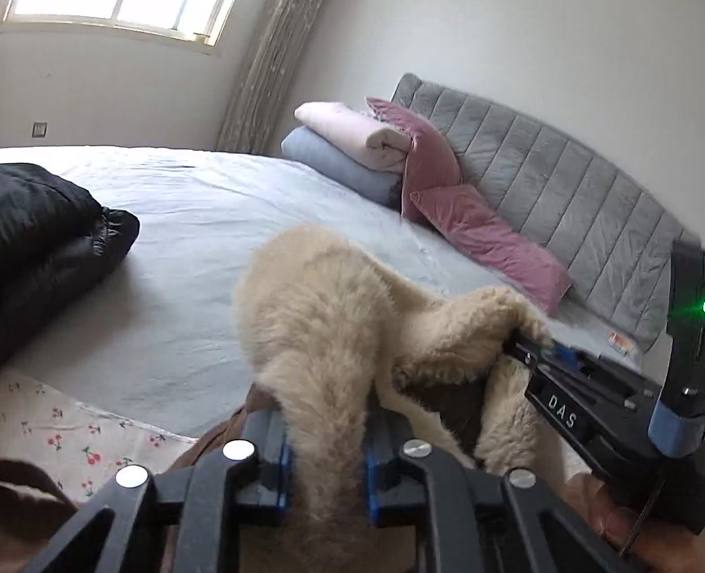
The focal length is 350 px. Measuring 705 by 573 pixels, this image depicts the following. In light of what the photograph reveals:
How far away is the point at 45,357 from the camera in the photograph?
0.836ft

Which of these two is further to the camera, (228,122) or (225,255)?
(228,122)

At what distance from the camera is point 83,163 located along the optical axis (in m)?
0.710

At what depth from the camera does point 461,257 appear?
1.179 m

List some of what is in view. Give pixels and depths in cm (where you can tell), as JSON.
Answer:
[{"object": "cherry-print cloth", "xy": [55, 427], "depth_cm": 20.5}, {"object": "cream fleece coat", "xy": [322, 325]}]

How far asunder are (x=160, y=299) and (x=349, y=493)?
425 mm

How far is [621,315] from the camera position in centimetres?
119.4

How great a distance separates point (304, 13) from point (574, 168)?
1.952 meters

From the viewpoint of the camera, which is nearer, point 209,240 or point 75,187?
point 75,187

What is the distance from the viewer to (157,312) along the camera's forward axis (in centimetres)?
39.6

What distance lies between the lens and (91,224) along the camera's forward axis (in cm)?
34.7

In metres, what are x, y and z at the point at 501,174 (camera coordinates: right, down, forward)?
(0.699, -0.520, 1.465)

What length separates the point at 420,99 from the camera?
165.8 cm

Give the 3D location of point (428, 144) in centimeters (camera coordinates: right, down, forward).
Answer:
(31.5, -57.9, 131.7)

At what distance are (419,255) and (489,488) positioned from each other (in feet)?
3.146

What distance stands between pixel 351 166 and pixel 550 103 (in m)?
1.055

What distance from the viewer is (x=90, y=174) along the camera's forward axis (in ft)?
2.189

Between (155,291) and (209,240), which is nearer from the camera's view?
(155,291)
